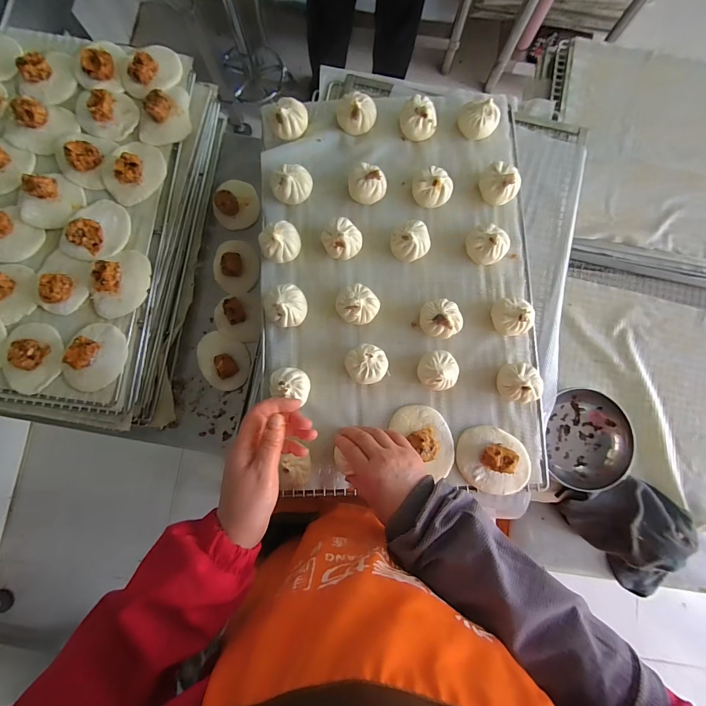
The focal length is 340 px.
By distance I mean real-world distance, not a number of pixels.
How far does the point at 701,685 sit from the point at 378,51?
2774 mm

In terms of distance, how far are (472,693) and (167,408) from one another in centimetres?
55.8

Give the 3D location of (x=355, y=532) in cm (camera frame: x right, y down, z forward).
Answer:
(0.3, 20.8, 39.0)

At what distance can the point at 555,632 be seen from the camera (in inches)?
11.38

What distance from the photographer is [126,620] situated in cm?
25.5

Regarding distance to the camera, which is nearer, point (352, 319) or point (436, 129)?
point (352, 319)

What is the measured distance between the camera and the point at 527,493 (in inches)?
18.44

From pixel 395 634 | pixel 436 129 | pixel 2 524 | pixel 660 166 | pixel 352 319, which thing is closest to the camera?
pixel 395 634

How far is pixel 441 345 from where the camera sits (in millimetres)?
483

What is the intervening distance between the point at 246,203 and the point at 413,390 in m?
0.472

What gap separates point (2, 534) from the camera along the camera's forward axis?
1.300 metres

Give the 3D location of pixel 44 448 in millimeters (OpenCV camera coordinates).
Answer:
(-1231, 382, 1346)

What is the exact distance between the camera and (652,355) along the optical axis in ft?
1.869

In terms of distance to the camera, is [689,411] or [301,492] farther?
[689,411]

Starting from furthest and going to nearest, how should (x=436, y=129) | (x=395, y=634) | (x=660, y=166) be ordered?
(x=660, y=166) → (x=436, y=129) → (x=395, y=634)

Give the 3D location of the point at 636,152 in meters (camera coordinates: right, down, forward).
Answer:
(0.516, -0.365, 0.615)

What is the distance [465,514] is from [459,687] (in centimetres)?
14.6

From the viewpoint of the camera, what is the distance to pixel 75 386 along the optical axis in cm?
50.3

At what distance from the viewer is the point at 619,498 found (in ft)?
1.716

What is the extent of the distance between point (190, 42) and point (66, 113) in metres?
0.798

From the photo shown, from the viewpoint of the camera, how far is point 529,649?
0.937 ft

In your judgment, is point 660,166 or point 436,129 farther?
point 660,166

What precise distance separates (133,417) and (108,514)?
136.4cm
